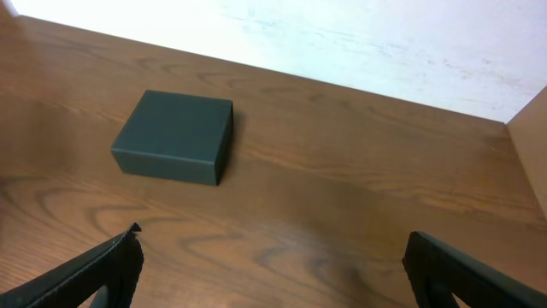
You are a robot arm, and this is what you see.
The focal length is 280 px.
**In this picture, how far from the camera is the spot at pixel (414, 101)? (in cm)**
Approximately 80.9 centimetres

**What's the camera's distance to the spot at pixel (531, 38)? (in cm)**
Approximately 61.9 centimetres

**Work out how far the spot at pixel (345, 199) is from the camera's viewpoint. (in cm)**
Approximately 58.2 centimetres

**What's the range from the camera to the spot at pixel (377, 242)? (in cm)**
Approximately 52.7 centimetres

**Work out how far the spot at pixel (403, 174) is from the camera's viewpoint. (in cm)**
Approximately 63.8 centimetres

